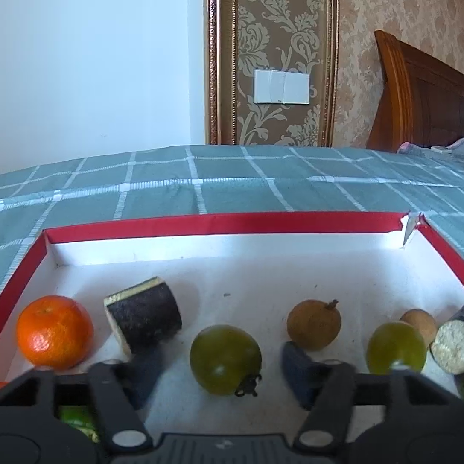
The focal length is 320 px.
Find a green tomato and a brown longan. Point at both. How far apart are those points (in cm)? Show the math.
Green tomato: pixel (225, 365), depth ≈ 13.3 cm
Brown longan: pixel (313, 324), depth ≈ 16.4 cm
Gap in the image plane ≈ 4.8 cm
Depth gap = 16.4 - 13.3 = 3.1 cm
Total distance = √(gap in the image plane² + depth gap²) = √(4.8² + 3.1²) = 5.7 cm
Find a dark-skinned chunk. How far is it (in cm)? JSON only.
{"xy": [144, 318], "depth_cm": 15.0}
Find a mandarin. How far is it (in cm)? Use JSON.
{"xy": [54, 331], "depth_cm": 14.5}
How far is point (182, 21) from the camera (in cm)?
59.5
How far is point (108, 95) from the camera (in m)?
0.63
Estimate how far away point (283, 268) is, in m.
0.23
